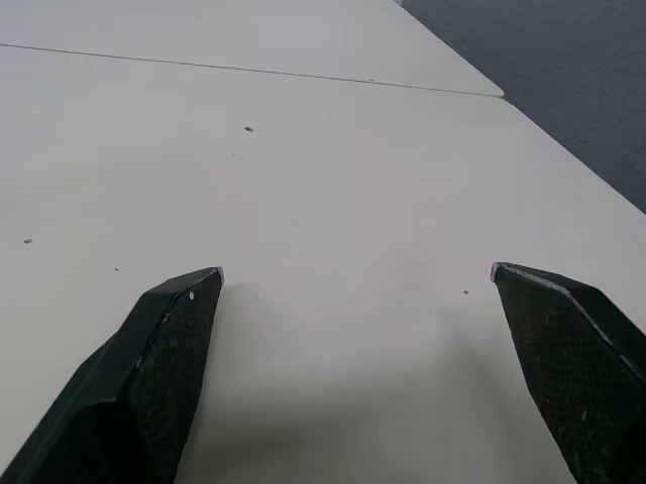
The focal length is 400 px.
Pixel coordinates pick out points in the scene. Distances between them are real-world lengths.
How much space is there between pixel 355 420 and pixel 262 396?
22 millimetres

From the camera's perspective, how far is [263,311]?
107 mm

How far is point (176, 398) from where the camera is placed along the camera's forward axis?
7.1 cm

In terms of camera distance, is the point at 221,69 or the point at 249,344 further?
the point at 221,69

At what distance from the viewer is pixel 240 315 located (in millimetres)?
104

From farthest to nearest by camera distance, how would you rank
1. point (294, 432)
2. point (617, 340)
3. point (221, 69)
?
1. point (221, 69)
2. point (294, 432)
3. point (617, 340)

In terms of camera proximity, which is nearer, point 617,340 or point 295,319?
point 617,340

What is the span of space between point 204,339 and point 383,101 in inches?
7.66

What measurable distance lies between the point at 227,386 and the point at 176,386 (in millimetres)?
21

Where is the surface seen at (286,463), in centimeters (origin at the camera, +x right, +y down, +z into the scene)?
(-0.7, 4.6, 8.2)

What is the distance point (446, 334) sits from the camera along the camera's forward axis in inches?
4.45

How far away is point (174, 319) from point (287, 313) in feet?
0.136

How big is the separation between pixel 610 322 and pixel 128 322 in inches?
3.18

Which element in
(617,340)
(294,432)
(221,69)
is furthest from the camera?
(221,69)

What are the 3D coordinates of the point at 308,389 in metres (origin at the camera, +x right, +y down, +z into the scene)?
(-0.003, 0.035, 0.095)

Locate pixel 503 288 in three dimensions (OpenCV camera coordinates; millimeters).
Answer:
(45, 11, 96)

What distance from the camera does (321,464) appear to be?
8.3 centimetres

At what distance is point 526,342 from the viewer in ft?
0.280

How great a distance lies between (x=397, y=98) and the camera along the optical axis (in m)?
0.245

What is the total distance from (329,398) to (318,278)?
0.119 ft

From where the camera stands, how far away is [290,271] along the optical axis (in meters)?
0.119

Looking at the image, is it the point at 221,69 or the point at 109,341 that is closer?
the point at 109,341

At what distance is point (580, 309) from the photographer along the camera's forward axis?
0.224ft
